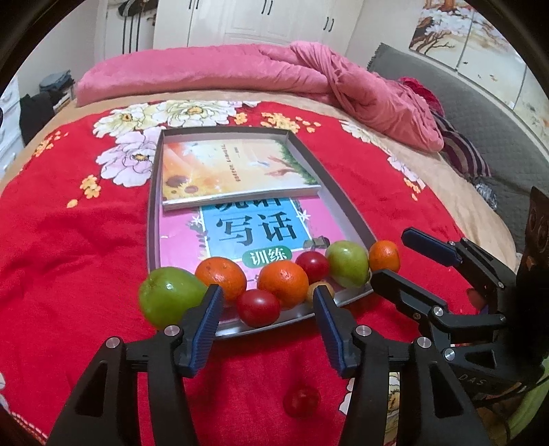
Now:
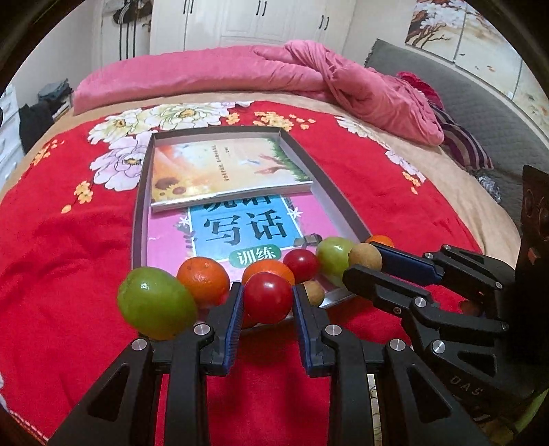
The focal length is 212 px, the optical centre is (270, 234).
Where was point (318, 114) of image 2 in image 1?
[323, 117]
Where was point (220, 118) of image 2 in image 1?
[228, 118]
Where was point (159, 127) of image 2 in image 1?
[166, 123]
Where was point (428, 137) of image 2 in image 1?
[429, 144]
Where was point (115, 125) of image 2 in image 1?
[122, 118]
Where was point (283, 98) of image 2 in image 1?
[288, 100]
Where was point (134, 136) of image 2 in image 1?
[141, 131]
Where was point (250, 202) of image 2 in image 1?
[261, 204]
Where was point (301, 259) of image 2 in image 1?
[313, 261]
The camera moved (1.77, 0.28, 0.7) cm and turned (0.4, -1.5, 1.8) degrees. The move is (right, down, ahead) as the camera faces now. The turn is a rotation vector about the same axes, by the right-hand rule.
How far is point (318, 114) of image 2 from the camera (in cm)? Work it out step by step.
In image 1: (323, 117)
Lens distortion: too large to triangulate
Estimated depth ≈ 46.3 cm
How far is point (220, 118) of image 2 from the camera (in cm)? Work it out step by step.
In image 1: (228, 118)
Lens distortion: too large to triangulate
Estimated depth ≈ 36.8 cm
